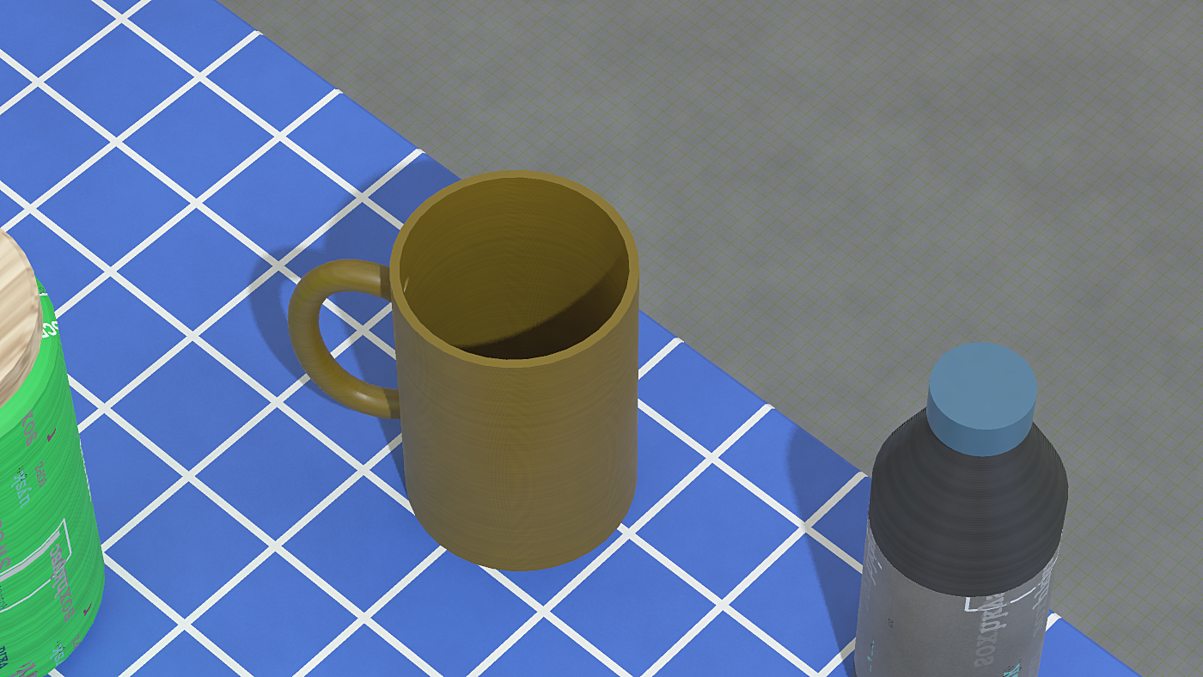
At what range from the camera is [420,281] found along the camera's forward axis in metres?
1.18

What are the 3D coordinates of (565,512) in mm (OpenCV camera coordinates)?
(-11, 54, 1188)

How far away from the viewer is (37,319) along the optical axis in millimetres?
1084

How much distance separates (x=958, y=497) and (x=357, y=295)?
28.3 centimetres

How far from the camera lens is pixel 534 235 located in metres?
1.19

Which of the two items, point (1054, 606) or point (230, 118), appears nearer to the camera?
point (230, 118)

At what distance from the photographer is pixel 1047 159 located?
8.231ft

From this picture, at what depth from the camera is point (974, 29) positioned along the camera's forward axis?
257.7cm

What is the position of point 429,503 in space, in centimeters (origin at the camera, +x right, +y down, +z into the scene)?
(-5.5, 5.2, 120.2)

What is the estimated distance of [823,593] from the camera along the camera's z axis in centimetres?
120.5

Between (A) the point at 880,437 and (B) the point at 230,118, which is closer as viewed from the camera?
(B) the point at 230,118

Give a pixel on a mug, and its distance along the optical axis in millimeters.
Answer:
[495,423], 1145 millimeters

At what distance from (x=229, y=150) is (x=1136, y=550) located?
1127mm

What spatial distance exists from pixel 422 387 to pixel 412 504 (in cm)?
8.2

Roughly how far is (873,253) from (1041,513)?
54.67 inches

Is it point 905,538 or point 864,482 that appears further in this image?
point 864,482

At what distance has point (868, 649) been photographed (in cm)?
114.5

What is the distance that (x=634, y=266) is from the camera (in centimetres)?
114.3
